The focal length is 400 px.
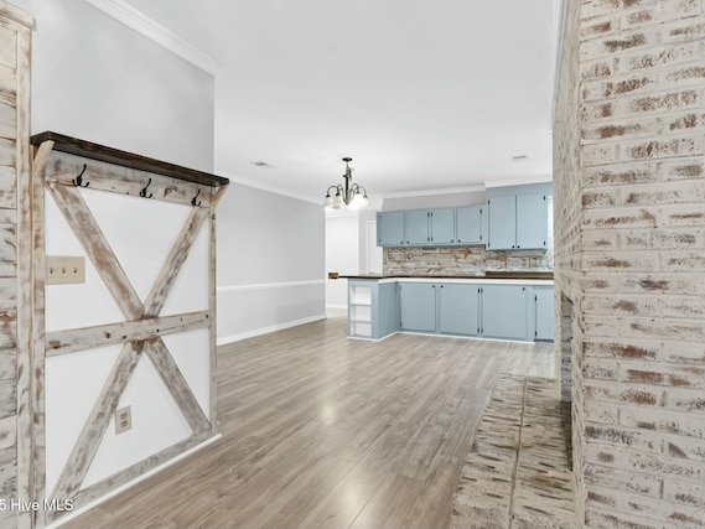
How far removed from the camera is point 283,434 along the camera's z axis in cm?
280

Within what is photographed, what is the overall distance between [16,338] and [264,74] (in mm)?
2259

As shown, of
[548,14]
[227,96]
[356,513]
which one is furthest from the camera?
[227,96]

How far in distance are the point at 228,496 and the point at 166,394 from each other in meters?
0.71

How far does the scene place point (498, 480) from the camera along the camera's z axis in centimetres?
176

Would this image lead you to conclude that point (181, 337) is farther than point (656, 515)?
Yes

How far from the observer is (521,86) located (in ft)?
10.4

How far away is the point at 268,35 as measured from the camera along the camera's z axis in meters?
2.47

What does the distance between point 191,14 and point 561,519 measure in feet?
9.82

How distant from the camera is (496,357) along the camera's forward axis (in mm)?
5038

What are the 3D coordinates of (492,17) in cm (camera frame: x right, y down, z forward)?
(82, -144, 231)

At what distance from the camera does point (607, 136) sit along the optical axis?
1376 millimetres

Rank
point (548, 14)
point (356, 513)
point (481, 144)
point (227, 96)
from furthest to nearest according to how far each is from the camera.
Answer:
point (481, 144) → point (227, 96) → point (548, 14) → point (356, 513)

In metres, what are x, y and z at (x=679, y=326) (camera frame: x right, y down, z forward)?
(1.06, 0.20, 1.27)

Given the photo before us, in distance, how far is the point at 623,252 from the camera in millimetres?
1347

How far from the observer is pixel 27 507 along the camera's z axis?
5.71ft

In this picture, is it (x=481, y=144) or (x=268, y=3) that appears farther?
(x=481, y=144)

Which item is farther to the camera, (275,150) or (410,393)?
(275,150)

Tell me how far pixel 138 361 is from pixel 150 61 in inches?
68.6

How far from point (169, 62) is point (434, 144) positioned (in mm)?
3005

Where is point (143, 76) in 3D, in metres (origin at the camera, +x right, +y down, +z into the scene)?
(-1.21, -1.09, 2.30)

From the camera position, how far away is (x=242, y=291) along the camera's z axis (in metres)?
6.27

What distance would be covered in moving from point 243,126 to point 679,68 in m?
3.58
